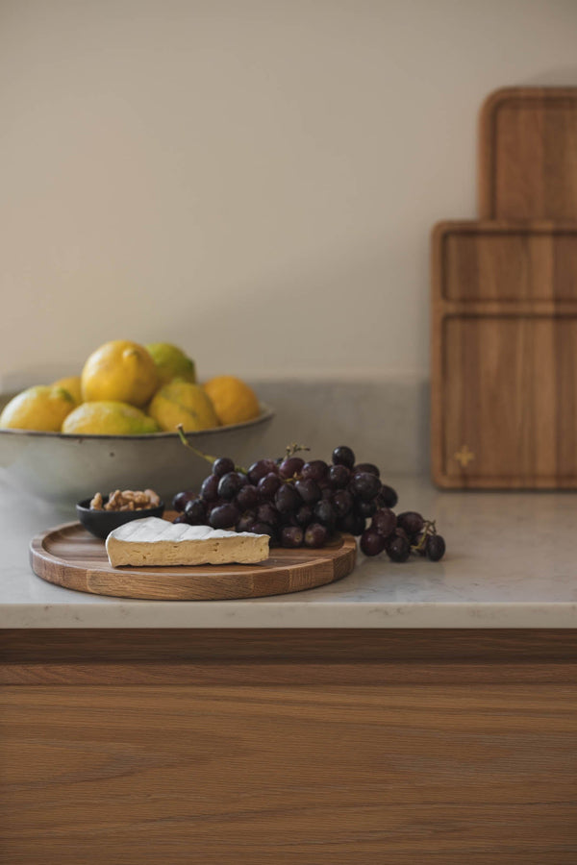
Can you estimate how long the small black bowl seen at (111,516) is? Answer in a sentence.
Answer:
At its longest, the small black bowl seen at (111,516) measures roughly 77mm.
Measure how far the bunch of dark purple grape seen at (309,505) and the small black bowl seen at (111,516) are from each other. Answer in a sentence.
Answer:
The direct distance between the bunch of dark purple grape seen at (309,505) and the small black bowl seen at (111,516) works out to 178mm.
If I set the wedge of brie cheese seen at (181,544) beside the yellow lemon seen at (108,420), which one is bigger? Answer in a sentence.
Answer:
Between the wedge of brie cheese seen at (181,544) and the yellow lemon seen at (108,420), the one that would be longer end to end is the wedge of brie cheese.
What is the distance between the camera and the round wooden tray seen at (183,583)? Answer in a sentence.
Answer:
The distance between the camera and the round wooden tray seen at (183,583) comes out to 1049mm.
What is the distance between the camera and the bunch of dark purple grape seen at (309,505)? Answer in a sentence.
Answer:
Measured from the camera, the bunch of dark purple grape seen at (309,505) is 1166mm away.
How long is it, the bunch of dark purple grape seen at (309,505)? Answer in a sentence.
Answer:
The span of the bunch of dark purple grape seen at (309,505) along its longest direction is 233mm.
